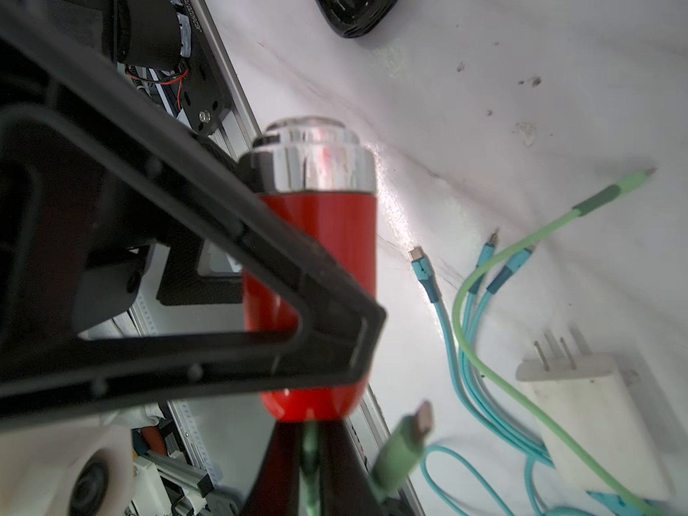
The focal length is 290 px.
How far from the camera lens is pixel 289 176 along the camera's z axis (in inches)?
2.45

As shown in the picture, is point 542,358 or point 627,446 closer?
point 627,446

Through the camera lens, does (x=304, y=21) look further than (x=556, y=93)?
Yes

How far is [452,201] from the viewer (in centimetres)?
20.1

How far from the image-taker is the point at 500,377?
0.22 m

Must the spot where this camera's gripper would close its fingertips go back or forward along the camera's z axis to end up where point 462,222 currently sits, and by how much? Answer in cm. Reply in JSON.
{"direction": "forward", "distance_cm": 10.5}

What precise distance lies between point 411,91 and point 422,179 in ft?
0.18

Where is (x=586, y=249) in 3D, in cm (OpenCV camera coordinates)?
(13.0, -0.5, 17.5)

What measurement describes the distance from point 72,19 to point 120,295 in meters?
0.23

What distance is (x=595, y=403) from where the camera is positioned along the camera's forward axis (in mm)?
171

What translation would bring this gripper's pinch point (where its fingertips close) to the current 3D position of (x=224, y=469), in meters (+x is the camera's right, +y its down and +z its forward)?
(-0.214, 0.318, 0.429)

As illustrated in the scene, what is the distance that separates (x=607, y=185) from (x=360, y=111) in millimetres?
148

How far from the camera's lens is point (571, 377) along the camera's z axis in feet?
0.58

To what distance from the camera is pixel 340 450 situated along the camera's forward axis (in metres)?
0.07

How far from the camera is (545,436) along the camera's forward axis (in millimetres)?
187

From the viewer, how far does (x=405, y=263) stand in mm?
231

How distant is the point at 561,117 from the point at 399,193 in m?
0.09

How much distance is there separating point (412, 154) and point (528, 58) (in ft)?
0.24

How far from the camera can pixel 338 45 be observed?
208mm

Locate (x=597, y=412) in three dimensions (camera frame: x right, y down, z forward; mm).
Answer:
(131, 75, 172)

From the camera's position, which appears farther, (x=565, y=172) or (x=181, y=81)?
(x=181, y=81)

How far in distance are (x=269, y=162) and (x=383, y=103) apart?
169 millimetres

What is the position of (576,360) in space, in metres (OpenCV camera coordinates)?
(0.134, 0.055, 0.190)

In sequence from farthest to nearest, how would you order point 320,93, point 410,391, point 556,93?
point 410,391 > point 320,93 > point 556,93

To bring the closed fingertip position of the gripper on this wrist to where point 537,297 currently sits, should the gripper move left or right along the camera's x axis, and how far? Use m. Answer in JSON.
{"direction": "right", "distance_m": 0.128}

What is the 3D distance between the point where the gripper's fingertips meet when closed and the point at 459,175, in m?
0.16

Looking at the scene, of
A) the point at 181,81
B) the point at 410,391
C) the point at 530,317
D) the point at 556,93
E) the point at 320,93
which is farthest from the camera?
the point at 181,81
